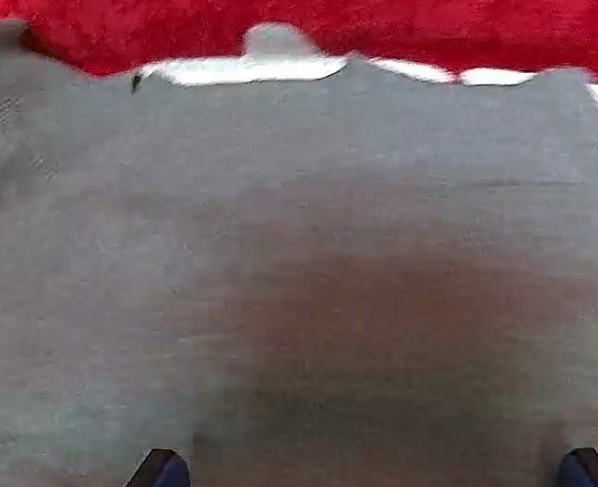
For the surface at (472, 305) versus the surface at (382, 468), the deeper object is the surface at (472, 305).
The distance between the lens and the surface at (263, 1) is 10 in.
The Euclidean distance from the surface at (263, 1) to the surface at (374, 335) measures 7 in.
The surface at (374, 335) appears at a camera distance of 6 in.
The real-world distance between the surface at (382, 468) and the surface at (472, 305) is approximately 2 in.
